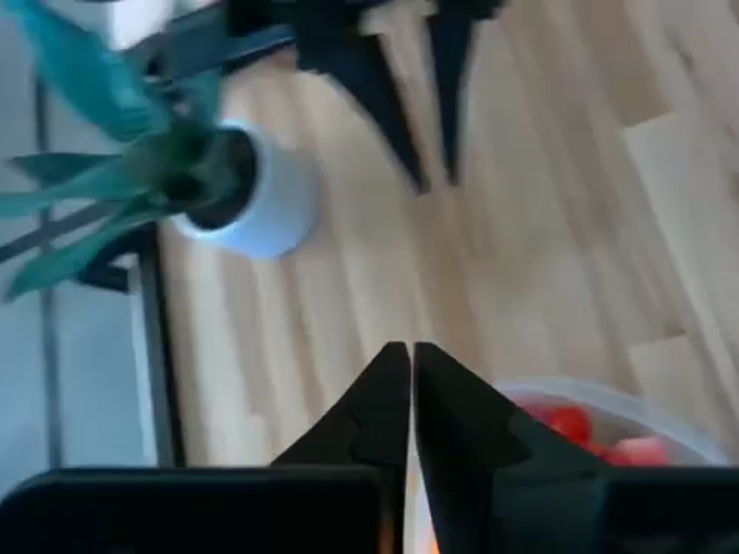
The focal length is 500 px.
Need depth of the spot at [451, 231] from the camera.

Close to 36.3 centimeters.

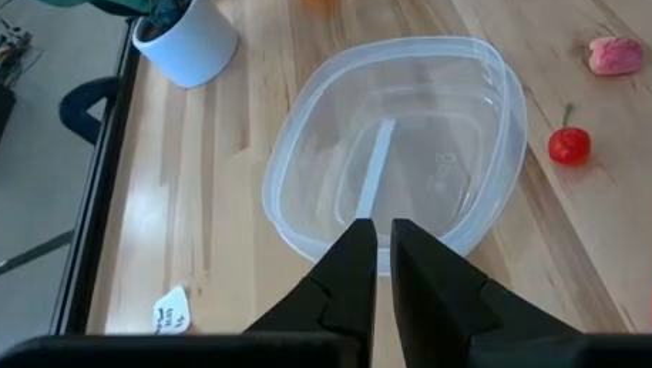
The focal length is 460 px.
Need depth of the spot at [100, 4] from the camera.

Close to 44.5 centimeters.

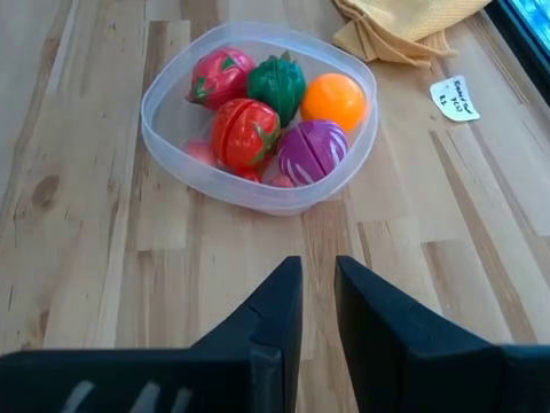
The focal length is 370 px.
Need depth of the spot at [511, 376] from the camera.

Close to 3.5 centimeters.

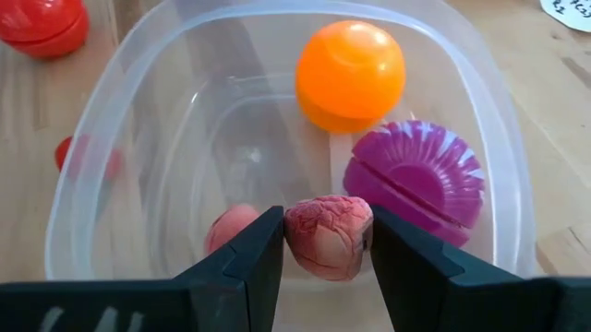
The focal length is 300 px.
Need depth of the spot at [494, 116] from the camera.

Close to 17.5 centimeters.

